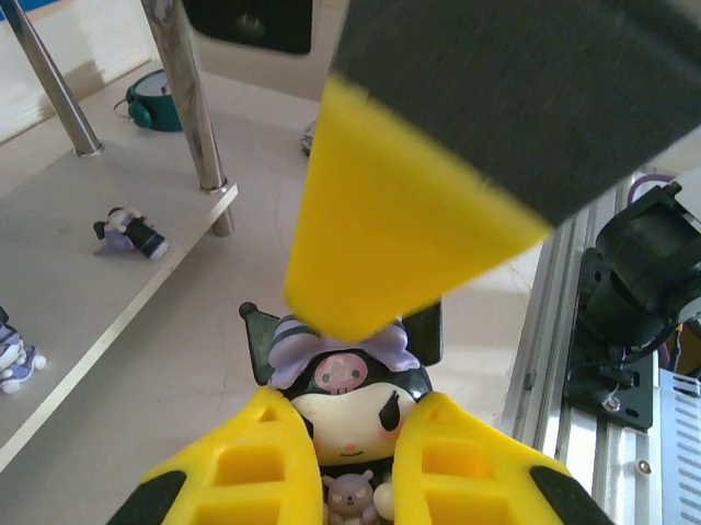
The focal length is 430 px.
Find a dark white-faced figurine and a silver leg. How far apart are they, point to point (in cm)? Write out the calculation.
Dark white-faced figurine: pixel (127, 232), depth: about 35.8 cm
Silver leg: pixel (83, 139), depth: about 45.8 cm
Gap in the image plane: about 14.7 cm
Depth gap = 45.8 - 35.8 = 10.0 cm
Straight-line distance = sqrt(gap in the image plane^2 + depth gap^2) = sqrt(14.7^2 + 10.0^2) = 17.8 cm
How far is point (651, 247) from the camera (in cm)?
31.6
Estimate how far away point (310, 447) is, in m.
0.072
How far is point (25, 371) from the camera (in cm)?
29.8
